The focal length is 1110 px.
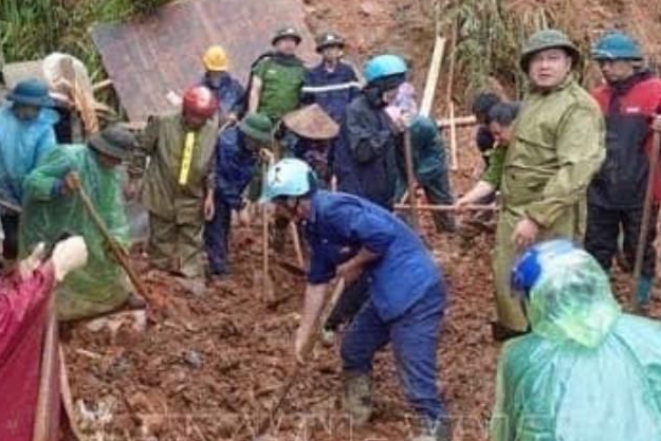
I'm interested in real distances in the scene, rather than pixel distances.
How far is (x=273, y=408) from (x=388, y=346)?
1133mm

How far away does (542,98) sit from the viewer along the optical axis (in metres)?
6.12

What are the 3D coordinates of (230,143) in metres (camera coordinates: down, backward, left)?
(-0.59, -8.55, 0.77)

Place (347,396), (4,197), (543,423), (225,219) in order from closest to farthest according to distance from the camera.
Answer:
(543,423) < (347,396) < (4,197) < (225,219)

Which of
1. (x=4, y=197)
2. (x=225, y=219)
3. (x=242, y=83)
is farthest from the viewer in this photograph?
(x=242, y=83)

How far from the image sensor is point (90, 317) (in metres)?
7.23

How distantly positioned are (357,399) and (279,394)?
16.4 inches

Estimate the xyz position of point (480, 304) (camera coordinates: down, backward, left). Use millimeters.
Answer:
(596, -7955, -1072)

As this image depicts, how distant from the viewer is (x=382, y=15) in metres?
12.3

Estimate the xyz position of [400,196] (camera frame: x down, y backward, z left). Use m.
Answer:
(-0.19, -8.69, -0.55)

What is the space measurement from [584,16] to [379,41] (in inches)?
86.7

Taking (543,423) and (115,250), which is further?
(115,250)

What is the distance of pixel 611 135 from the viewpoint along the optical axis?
6.85 meters

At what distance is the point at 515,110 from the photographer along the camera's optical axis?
7118mm

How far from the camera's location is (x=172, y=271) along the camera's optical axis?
846cm

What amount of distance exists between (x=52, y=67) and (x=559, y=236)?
18.6 ft

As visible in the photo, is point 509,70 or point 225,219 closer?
point 225,219

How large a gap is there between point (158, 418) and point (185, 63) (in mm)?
6265

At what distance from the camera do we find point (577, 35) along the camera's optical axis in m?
11.6

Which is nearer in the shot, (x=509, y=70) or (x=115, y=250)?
(x=115, y=250)

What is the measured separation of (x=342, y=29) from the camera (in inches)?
478

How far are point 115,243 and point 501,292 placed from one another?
2.38 meters

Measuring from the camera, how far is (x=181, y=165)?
27.0 feet
